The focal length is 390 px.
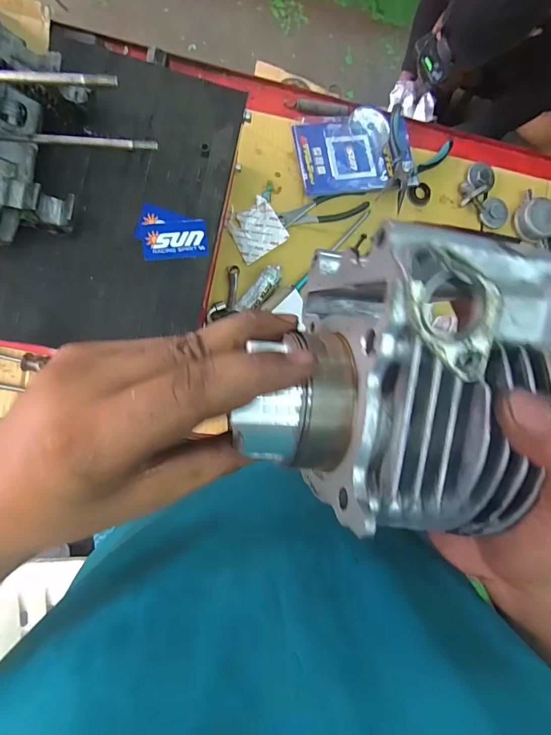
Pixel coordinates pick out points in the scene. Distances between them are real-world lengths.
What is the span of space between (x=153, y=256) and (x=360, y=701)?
1.426 feet

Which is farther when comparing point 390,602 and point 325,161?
point 325,161

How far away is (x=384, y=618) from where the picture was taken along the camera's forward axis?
0.182 metres

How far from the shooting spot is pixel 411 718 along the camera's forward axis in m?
0.148

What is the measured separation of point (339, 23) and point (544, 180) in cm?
118.6

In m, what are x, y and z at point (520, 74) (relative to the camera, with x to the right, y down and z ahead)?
(0.676, -0.805, 1.080)

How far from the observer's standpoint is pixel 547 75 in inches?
40.92

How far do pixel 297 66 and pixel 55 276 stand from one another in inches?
55.36

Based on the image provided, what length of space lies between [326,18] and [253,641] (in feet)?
6.229

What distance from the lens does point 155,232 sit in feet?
1.499

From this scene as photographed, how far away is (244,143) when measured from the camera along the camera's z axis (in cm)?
64.1

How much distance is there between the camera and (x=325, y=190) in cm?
64.9

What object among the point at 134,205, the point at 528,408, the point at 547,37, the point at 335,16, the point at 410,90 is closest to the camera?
the point at 528,408

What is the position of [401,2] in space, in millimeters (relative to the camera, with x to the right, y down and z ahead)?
(465, -1341, 1443)

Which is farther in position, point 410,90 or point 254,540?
point 410,90

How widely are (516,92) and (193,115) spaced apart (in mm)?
1121

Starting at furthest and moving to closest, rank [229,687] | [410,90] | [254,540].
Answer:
1. [410,90]
2. [254,540]
3. [229,687]

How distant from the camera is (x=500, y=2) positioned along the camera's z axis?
774 mm

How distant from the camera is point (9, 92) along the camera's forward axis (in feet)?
1.216

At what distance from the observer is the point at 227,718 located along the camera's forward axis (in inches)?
5.65

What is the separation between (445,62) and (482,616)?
1.098 meters

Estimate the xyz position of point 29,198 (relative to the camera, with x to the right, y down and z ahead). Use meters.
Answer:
(-0.237, -0.162, 0.377)

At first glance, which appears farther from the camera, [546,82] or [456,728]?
[546,82]
